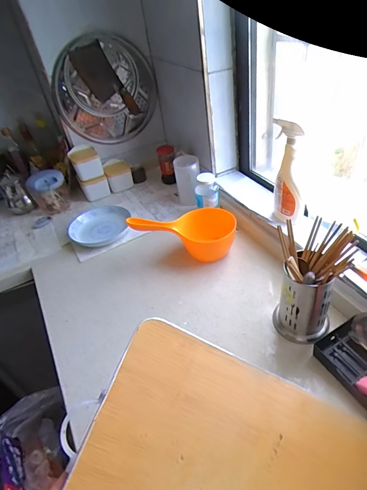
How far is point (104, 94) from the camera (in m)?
1.084
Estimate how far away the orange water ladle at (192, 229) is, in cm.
88.9
